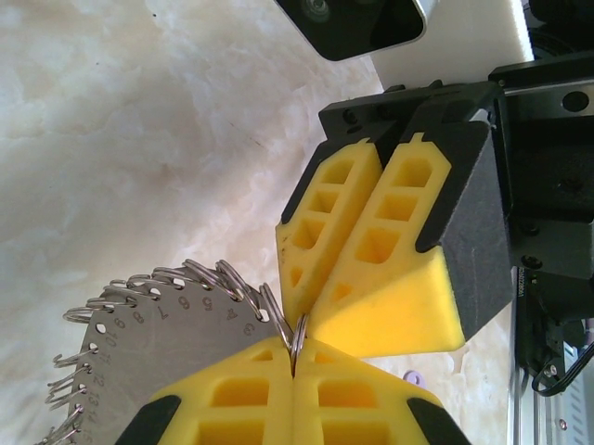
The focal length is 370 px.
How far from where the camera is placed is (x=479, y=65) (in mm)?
115

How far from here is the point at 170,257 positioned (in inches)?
8.72

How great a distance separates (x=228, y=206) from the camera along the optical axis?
0.839 feet

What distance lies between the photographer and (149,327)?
11.3 cm

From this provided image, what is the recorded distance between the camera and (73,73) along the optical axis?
231 millimetres

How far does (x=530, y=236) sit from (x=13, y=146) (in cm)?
25.0

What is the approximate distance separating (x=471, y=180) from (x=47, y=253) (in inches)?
7.87

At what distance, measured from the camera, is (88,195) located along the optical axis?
0.21m

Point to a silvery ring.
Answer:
(276, 309)

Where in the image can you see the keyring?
[129,301]

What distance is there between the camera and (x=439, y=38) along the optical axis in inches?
4.51

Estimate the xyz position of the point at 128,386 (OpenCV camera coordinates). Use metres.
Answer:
(-0.055, 0.054, 0.122)

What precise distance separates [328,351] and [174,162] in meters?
0.20

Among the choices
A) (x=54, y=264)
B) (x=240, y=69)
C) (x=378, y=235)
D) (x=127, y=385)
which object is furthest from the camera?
(x=240, y=69)

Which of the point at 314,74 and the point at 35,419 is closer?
the point at 35,419

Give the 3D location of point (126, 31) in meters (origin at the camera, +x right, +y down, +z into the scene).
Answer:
(-0.120, -0.142, 0.263)

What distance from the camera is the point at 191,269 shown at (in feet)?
0.34

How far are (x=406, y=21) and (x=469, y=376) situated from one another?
314 mm

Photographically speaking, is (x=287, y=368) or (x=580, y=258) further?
(x=580, y=258)
